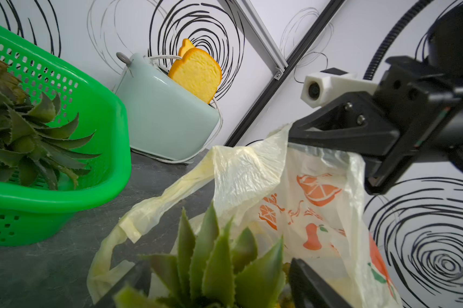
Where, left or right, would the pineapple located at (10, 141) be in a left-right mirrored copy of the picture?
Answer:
right
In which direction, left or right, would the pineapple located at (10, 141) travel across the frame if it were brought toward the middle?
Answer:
right
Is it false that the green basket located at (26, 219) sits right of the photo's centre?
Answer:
yes
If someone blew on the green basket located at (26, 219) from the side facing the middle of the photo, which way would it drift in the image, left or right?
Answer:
left
